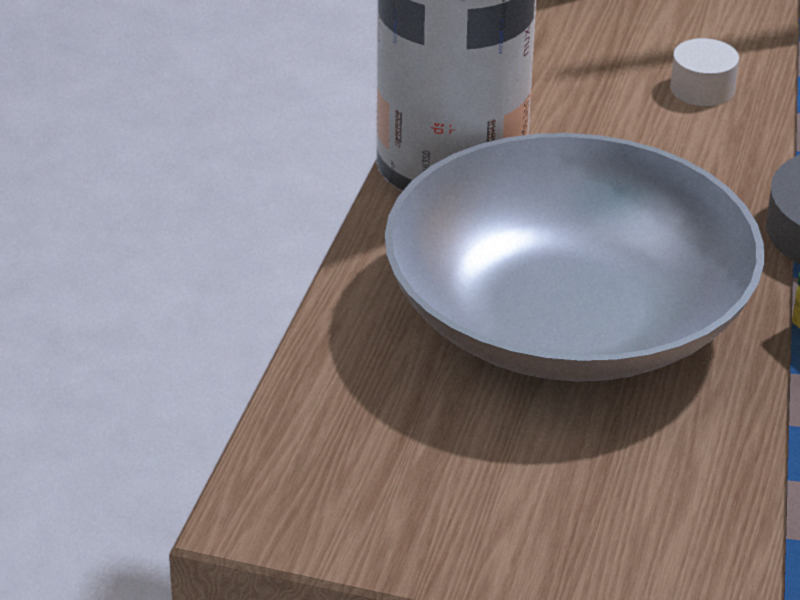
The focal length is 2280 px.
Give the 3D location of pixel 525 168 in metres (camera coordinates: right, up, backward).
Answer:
(0.053, 0.055, -0.961)

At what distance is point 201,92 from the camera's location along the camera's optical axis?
2227 millimetres

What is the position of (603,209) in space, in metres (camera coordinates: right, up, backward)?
(0.085, 0.038, -0.959)

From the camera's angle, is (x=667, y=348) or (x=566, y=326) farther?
(x=566, y=326)

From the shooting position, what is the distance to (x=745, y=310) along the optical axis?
3.045 ft

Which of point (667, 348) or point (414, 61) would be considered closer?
point (667, 348)

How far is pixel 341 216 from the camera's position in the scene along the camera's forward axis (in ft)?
6.790

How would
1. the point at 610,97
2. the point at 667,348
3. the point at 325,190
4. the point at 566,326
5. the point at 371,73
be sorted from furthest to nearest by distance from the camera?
the point at 371,73
the point at 325,190
the point at 610,97
the point at 566,326
the point at 667,348

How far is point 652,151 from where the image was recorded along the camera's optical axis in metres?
0.952

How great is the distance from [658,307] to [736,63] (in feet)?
0.556

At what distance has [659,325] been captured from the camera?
91.3 cm

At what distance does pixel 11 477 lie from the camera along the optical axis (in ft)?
5.881

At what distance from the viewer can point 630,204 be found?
957 millimetres

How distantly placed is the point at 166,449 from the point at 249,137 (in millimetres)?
444

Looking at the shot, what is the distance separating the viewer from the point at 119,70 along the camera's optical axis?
225.7cm

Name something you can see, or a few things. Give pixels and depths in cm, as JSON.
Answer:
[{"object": "bowl", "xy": [574, 254], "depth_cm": 95.0}]

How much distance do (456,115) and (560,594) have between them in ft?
0.772

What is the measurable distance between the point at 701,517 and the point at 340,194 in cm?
128.7
